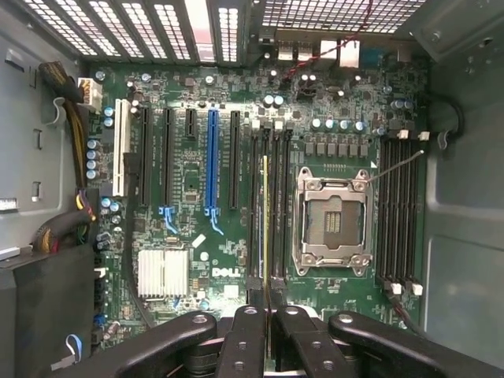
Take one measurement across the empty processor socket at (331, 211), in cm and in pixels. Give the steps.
Actual size ~ 8.3 cm
Opposite edges: (331, 266), (332, 178)
Size in pixels = sqrt((332 - 331)**2 + (266 - 178)**2) = 88 px
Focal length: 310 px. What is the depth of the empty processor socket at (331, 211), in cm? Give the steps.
Distance from the camera = focal length * actual size / size in pixels = 310 * 8.3 / 88 = 29.2 cm
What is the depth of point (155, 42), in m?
0.246
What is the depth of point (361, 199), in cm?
29.3
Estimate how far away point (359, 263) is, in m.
0.294
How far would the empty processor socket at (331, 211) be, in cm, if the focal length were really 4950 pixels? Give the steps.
Distance from the camera = focal length * actual size / size in pixels = 4950 * 8.3 / 88 = 466.9 cm
